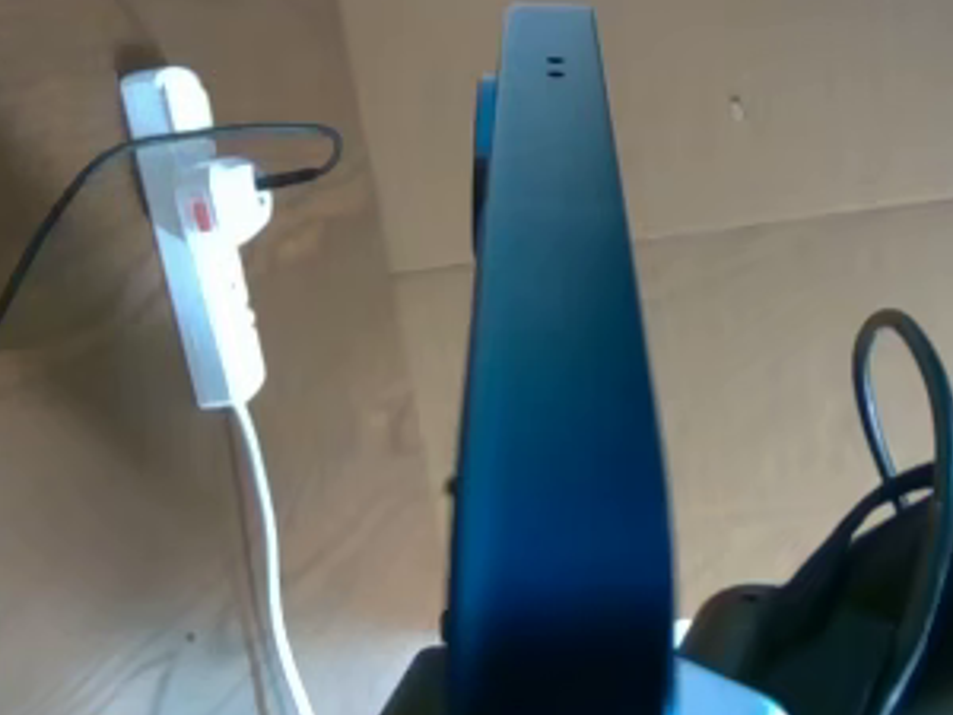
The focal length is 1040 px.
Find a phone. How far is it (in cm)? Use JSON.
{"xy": [554, 370], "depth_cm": 7.4}
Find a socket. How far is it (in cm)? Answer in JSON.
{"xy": [217, 243], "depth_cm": 62.7}
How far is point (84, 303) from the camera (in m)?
0.534
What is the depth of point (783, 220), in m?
0.960
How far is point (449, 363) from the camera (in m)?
1.075
